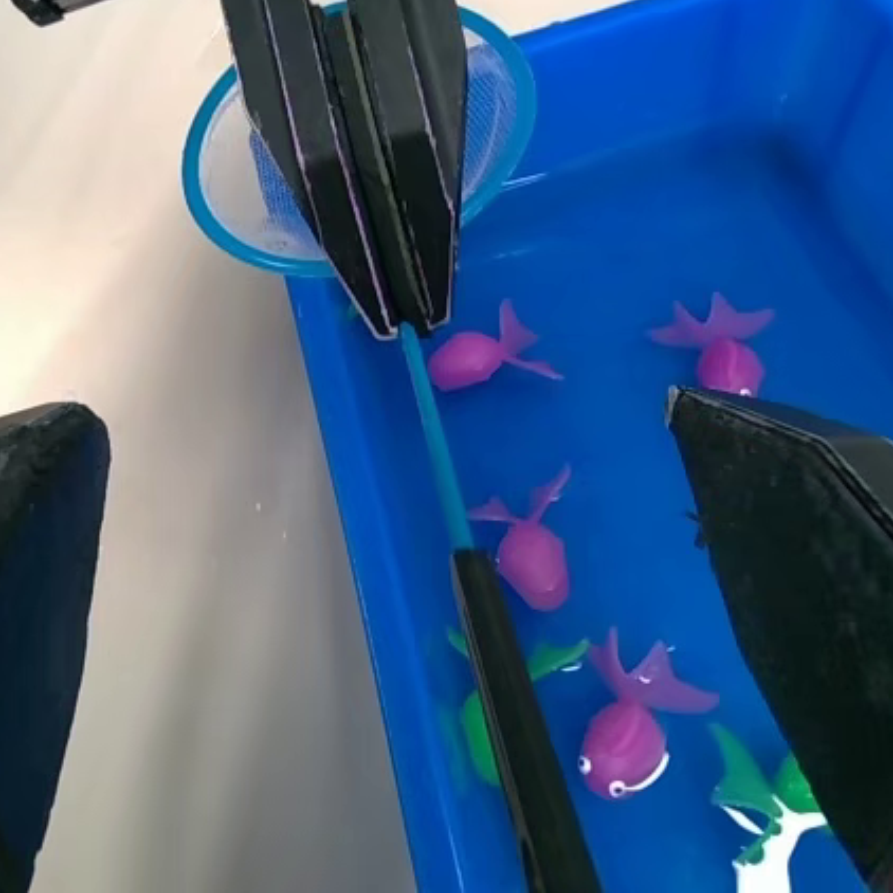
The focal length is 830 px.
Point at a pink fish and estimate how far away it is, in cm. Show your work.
Location: (731, 365)
Edges: (655, 329), (750, 348)
Size in the image = sqrt((750 - 655)**2 + (348 - 329)**2) = 97 px
Real size ~ 2.9 cm
Distance from the camera = focal length * real size / size in the image = 830 * 2.9 / 97 = 24.8 cm
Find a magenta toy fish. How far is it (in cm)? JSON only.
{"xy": [623, 760], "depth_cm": 19.4}
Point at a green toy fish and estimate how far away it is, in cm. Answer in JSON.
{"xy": [561, 659], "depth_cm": 21.6}
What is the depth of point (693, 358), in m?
0.261
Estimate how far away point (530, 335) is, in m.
0.272
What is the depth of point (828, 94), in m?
0.270
